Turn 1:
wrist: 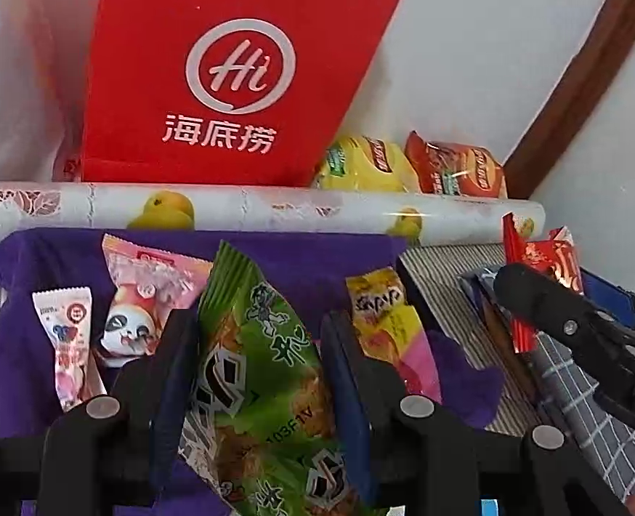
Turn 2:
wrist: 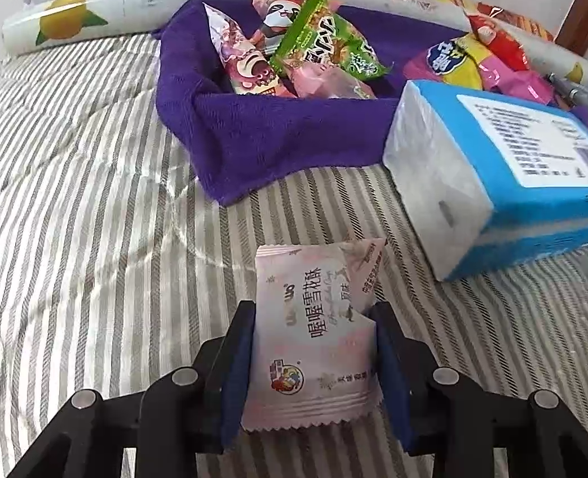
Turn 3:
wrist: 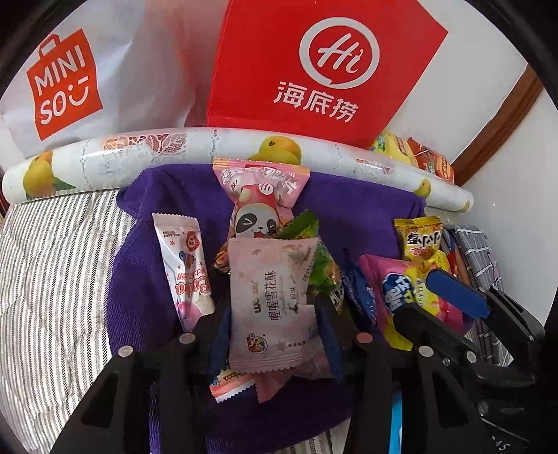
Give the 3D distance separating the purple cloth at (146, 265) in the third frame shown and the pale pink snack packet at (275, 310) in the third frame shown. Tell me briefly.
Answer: Just about 7.9 cm.
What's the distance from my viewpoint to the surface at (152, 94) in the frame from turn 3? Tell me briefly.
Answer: 13.7 cm.
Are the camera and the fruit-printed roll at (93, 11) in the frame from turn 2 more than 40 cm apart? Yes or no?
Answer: no
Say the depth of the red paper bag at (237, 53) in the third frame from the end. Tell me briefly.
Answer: Estimated at 30.3 cm.
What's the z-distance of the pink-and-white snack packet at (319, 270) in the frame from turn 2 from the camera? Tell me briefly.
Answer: 10.7 cm from the camera.
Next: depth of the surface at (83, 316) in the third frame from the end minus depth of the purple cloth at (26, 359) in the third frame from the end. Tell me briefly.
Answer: 3.7 cm behind.
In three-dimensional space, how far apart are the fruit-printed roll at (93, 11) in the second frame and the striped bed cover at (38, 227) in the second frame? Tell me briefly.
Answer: Looks like 24.3 cm.
